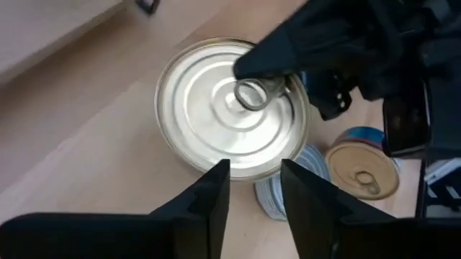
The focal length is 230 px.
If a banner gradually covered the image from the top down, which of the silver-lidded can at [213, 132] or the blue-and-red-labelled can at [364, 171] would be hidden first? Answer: The silver-lidded can.
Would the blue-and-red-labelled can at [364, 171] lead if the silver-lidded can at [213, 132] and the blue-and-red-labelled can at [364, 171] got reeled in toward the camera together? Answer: No.
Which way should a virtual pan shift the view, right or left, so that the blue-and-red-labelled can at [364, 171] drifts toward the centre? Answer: Right.
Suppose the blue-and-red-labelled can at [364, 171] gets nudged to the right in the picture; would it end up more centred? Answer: No.
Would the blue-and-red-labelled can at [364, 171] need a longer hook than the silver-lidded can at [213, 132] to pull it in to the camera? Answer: Yes.
